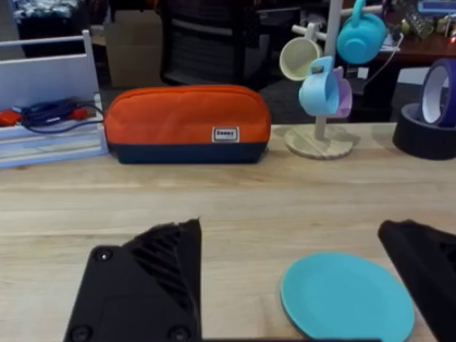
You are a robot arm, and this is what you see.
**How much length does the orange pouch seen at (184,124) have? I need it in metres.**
Around 0.231 m.

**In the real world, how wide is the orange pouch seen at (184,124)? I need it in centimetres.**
Around 10.4 cm.

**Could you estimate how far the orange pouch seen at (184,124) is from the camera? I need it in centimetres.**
Around 54.1 cm.

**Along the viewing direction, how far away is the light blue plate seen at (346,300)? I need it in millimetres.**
Around 362 mm.

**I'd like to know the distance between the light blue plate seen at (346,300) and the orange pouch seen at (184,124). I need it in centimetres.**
Around 30.6 cm.

